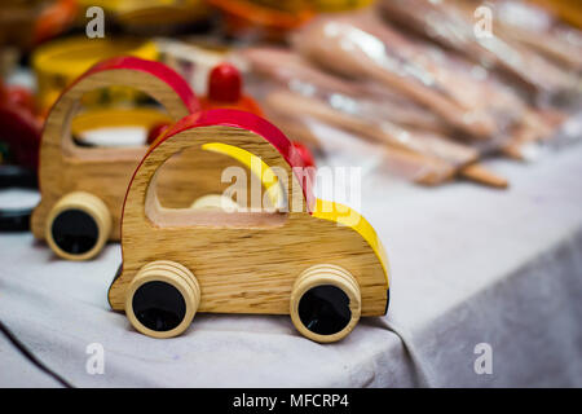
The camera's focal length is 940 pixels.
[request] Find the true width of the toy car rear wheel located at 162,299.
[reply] 35 mm
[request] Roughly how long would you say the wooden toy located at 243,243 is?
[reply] 122 mm
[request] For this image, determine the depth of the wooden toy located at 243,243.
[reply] 427 mm
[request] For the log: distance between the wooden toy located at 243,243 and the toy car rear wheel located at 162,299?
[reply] 44 mm
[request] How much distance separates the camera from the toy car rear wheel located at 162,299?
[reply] 421 mm
